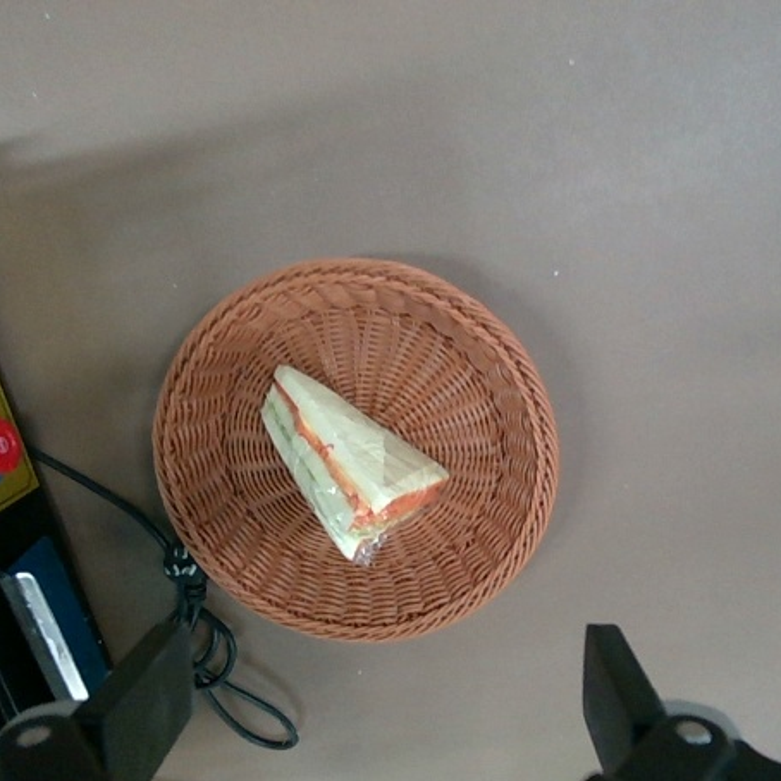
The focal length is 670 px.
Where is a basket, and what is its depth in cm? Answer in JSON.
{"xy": [413, 351], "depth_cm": 50.0}
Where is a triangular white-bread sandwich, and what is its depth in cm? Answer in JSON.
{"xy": [363, 480], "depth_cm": 42.0}
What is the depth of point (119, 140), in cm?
47.5
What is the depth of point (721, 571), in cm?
56.5
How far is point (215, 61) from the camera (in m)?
0.460
